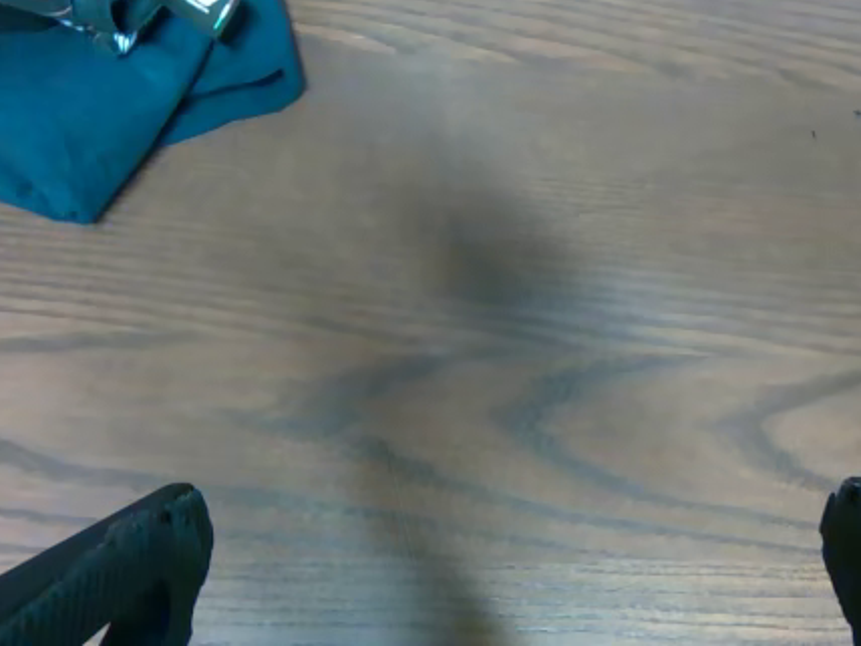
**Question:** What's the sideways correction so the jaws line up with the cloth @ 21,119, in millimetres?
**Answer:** left by 218 millimeters

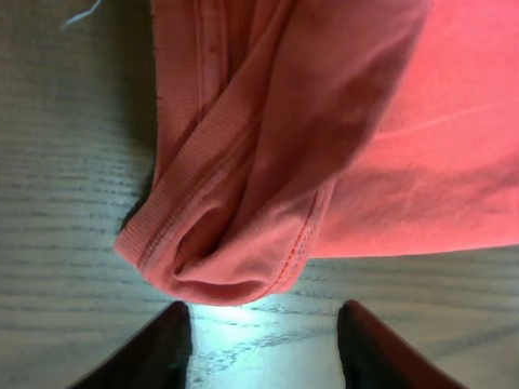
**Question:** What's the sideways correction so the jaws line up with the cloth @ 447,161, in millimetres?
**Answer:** right by 79 millimeters

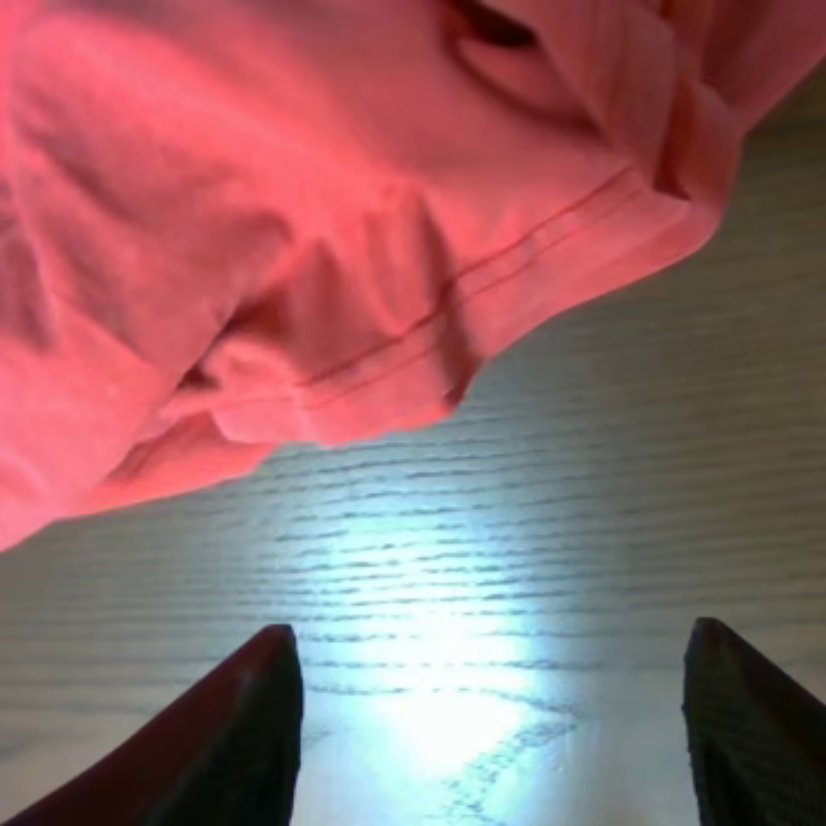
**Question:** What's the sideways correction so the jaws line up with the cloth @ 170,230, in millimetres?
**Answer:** left by 83 millimeters

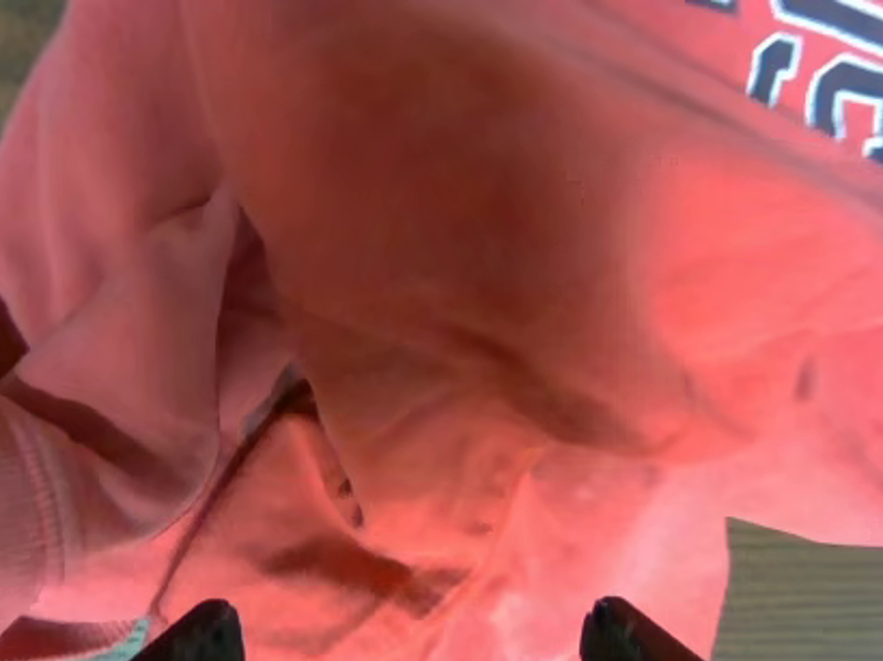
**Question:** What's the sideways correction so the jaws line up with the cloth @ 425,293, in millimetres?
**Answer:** right by 3 millimeters

